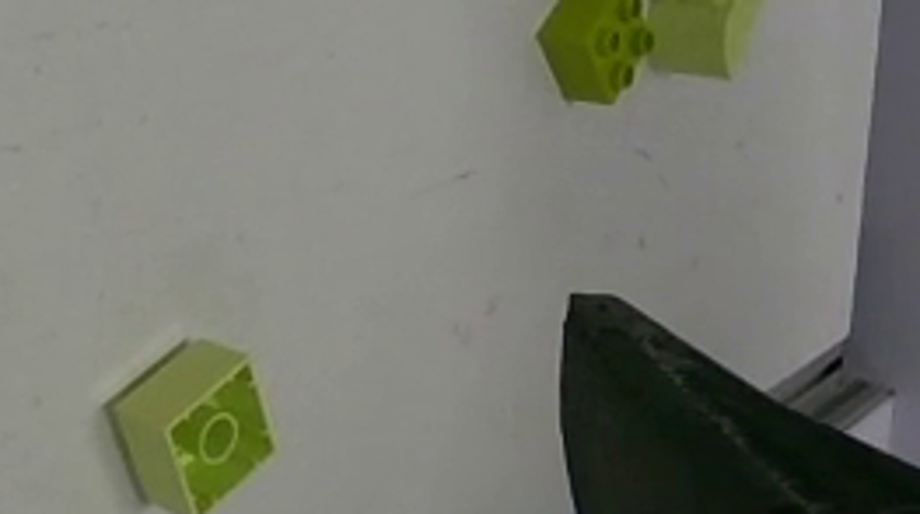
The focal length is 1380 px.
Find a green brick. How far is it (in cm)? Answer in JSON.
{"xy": [194, 417], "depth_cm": 34.2}
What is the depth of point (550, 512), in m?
0.521
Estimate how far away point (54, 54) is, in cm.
31.5
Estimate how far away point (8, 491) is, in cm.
32.6
